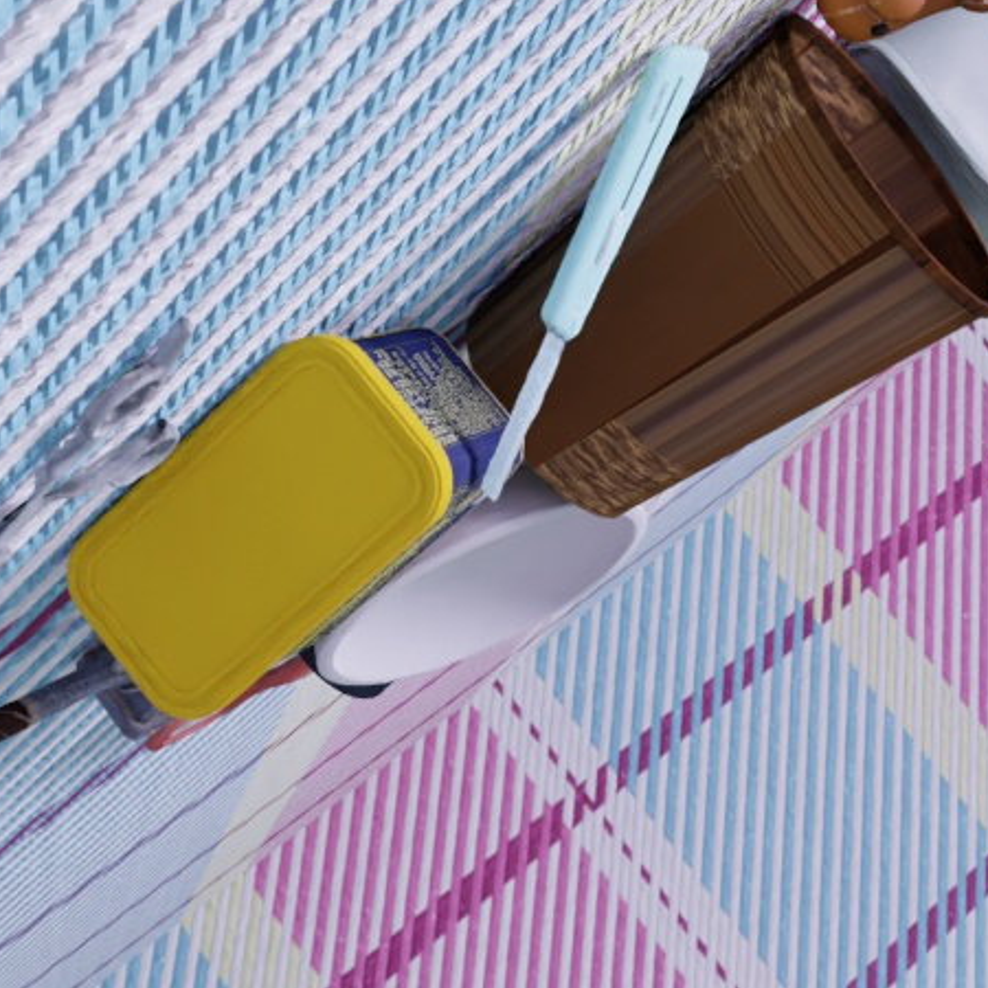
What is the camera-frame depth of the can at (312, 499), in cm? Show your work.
Edges: (108, 654), (453, 347)
True span parallel to the image plane ≈ 16.3 cm
Apparent span = √((453 - 108)² + (654 - 347)²) = 462 px
Focal length ≈ 2010 px
Depth = focal length · true span / apparent span = 2010 · 16.3 / 462 = 70.9 cm
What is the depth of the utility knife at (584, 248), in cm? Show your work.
Edges: (691, 46), (481, 491)
True span parallel to the image plane ≈ 16.3 cm
Apparent span = √((691 - 481)² + (491 - 46)²) = 492 px
Depth = focal length · true span / apparent span = 2010 · 16.3 / 492 = 66.6 cm
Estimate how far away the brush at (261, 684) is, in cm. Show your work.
Edges: (142, 744), (308, 662)
True span parallel to the image plane ≈ 9.8 cm
Apparent span = √((308 - 142)² + (744 - 662)²) = 185 px
Depth = focal length · true span / apparent span = 2010 · 9.8 / 185 = 106.5 cm
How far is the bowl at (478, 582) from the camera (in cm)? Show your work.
Edges: (310, 664), (648, 515)
True span parallel to the image plane ≈ 15.4 cm
Apparent span = √((648 - 310)² + (664 - 515)²) = 369 px
Depth = focal length · true span / apparent span = 2010 · 15.4 / 369 = 83.9 cm
